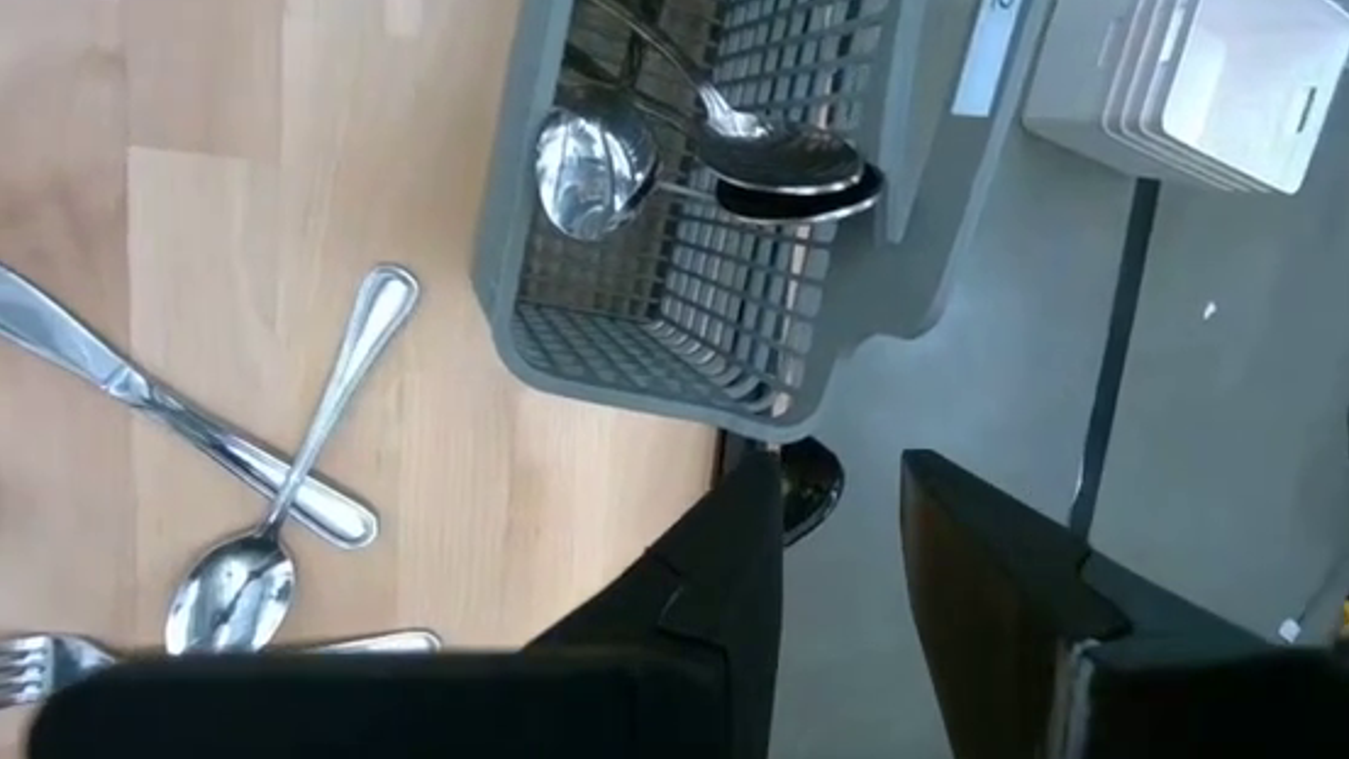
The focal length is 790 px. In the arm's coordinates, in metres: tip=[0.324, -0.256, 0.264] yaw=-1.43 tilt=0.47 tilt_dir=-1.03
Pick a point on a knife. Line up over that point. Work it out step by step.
Knife: pixel (23, 313)
Where the gripper would land: (544, 316)
Error right in the picture ~ -0.171 m
Error up in the picture ~ 0.004 m
Picture right, in the arm's axes = (cos(yaw), sin(yaw)) = (cos(-1.43), sin(-1.43)) = (0.140, -0.990)
Picture up, in the arm's axes = (-sin(yaw), cos(yaw)) = (0.990, 0.140)
Move = error right * picture right + error up * picture up = -0.171 * (0.140, -0.990) + 0.004 * (0.990, 0.140) = (-0.020, 0.170) m
New position = tip + move = (0.324, -0.256) + (-0.020, 0.170) = (0.304, -0.086) m
Length of the move = sqrt((-0.020)**2 + 0.170**2) = 0.171 m
Lined up already (within 0.02 m)? 0.171 >= 0.02, so no
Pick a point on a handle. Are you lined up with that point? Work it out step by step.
Handle: pixel (386, 296)
Where the gripper would land: (544, 316)
Error right in the picture ~ -0.054 m
Error up in the picture ~ 0.006 m
Picture right, in the arm's axes = (cos(yaw), sin(yaw)) = (cos(-1.43), sin(-1.43)) = (0.140, -0.990)
Picture up, in the arm's axes = (-sin(yaw), cos(yaw)) = (0.990, 0.140)
Move = error right * picture right + error up * picture up = -0.054 * (0.140, -0.990) + 0.006 * (0.990, 0.140) = (-0.002, 0.054) m
New position = tip + move = (0.324, -0.256) + (-0.002, 0.054) = (0.322, -0.202) m
Length of the move = sqrt((-0.002)**2 + 0.054**2) = 0.054 m
Lined up (within 0.02 m)? 0.054 >= 0.02, so no
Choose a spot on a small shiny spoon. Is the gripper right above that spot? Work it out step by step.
Small shiny spoon: pixel (235, 591)
Where the gripper would land: (544, 316)
Error right in the picture ~ -0.119 m
Error up in the picture ~ -0.109 m
Picture right, in the arm's axes = (cos(yaw), sin(yaw)) = (cos(-1.43), sin(-1.43)) = (0.140, -0.990)
Picture up, in the arm's axes = (-sin(yaw), cos(yaw)) = (0.990, 0.140)
Move = error right * picture right + error up * picture up = -0.119 * (0.140, -0.990) + (-0.109) * (0.990, 0.140) = (-0.125, 0.103) m
New position = tip + move = (0.324, -0.256) + (-0.125, 0.103) = (0.199, -0.153) m
Length of the move = sqrt((-0.125)**2 + 0.103**2) = 0.162 m
Lined up (within 0.02 m)? 0.162 >= 0.02, so no
